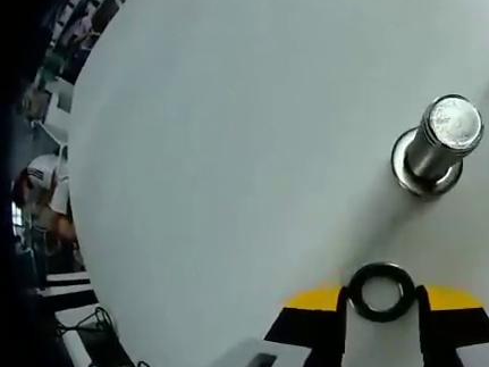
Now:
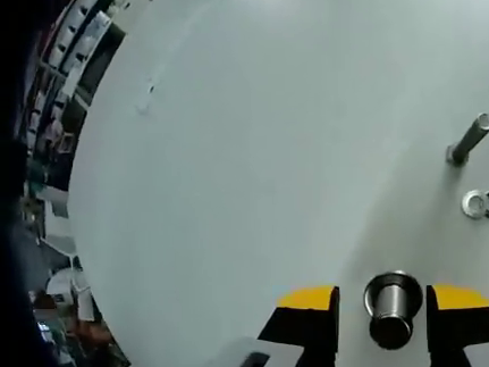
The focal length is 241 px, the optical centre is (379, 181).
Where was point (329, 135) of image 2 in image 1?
[395, 10]
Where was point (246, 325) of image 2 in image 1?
[221, 179]
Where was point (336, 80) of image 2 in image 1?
out of view
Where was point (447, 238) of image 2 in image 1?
out of view
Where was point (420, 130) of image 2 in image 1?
[481, 32]
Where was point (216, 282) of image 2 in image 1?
[209, 123]
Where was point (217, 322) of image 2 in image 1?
[187, 174]
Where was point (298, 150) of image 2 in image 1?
[361, 13]
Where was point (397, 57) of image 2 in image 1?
out of view
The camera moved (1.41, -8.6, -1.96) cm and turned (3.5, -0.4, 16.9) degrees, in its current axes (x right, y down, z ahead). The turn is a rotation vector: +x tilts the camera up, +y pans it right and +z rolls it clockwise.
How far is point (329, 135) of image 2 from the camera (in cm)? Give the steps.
In image 1: (395, 10)
Lens distortion: too large to triangulate
Estimated depth ≈ 17.9 cm
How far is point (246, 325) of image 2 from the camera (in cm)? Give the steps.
In image 1: (221, 179)
Lens distortion: too large to triangulate
Estimated depth ≈ 15.7 cm
